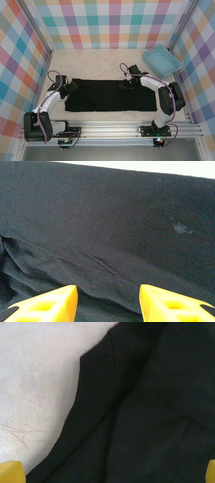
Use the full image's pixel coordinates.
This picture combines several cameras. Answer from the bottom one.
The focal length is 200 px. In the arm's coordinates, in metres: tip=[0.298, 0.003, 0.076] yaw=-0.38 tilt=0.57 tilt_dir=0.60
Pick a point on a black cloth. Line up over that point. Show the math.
Black cloth: at (167, 405)
Spot straight below the gripper: (90, 445)
Error right in the image ≈ 0.059 m
Error up in the image ≈ 0.028 m
Image right, in the arm's axes = (cos(yaw), sin(yaw)) = (cos(-0.38), sin(-0.38)) = (0.929, -0.371)
Image up, in the arm's axes = (-sin(yaw), cos(yaw)) = (0.371, 0.929)
Move = error right · image right + error up · image up = 0.059 · (0.929, -0.371) + 0.028 · (0.371, 0.929) = (0.065, 0.004) m
Target = tip + move = (0.298, 0.003) + (0.065, 0.004) = (0.363, 0.007) m
Distance to move = √(0.065² + 0.004²) = 0.065 m
Lined up to begin with (within 0.02 m)? 0.065 ≥ 0.02, so no
